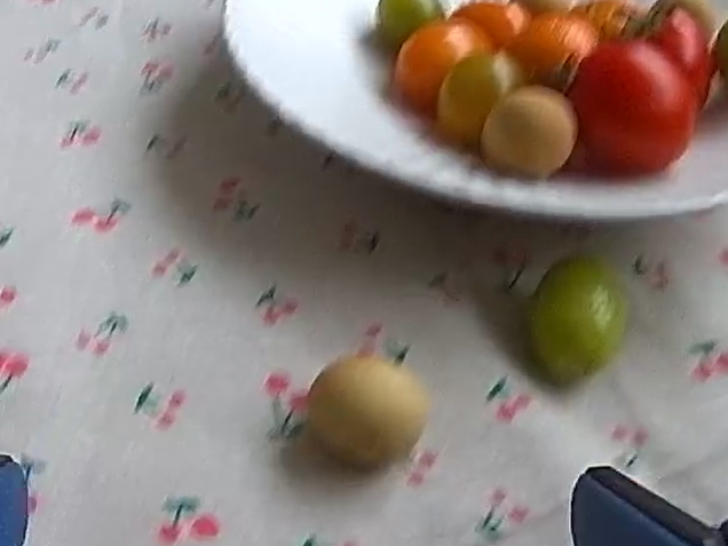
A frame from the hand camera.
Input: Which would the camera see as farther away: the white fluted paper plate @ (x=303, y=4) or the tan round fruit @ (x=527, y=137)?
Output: white fluted paper plate
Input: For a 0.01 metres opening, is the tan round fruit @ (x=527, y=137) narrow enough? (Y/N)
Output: N
